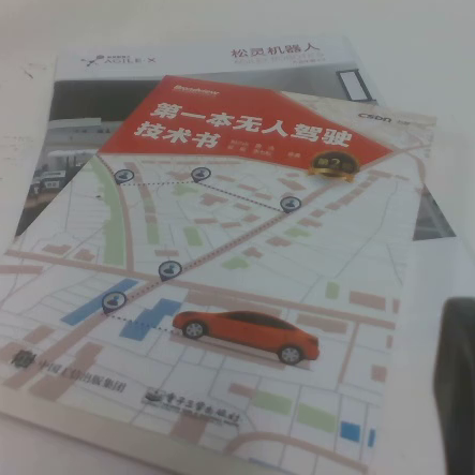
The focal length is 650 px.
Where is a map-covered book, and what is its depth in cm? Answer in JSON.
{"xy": [190, 316], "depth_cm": 27.9}
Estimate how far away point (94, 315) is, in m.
0.28
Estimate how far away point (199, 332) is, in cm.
27.2
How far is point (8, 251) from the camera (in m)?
0.32
